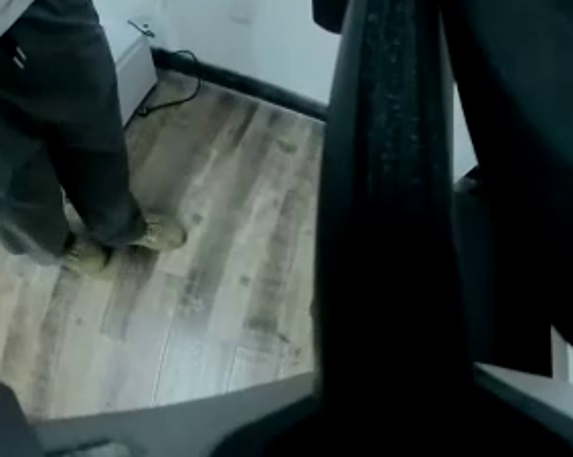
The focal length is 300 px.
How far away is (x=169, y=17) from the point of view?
103.4 centimetres

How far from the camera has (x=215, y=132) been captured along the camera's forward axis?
47.85 inches

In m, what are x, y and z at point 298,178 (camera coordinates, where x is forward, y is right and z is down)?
(1.195, 0.041, -0.187)

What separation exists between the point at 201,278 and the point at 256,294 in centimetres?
17.9

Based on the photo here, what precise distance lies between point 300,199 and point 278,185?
97mm

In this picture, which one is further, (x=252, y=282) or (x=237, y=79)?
(x=237, y=79)

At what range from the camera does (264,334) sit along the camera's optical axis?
1004 millimetres

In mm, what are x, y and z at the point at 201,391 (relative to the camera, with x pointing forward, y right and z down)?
(934, -281, 476)

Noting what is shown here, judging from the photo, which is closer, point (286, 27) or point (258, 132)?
point (286, 27)

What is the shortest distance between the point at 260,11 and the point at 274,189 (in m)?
0.61

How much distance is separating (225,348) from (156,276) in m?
0.31

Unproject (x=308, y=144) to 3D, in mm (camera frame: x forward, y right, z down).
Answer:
(1251, 78, -338)

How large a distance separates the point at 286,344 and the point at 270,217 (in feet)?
1.42

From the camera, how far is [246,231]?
110.8 centimetres

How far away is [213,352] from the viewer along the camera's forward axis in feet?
3.20

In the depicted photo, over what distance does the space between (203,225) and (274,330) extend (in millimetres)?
412

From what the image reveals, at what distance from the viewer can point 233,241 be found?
42.97 inches

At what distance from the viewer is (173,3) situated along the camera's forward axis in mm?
978

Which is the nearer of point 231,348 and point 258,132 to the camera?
point 231,348

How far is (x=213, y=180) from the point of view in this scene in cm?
115.5

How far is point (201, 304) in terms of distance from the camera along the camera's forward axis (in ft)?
3.34
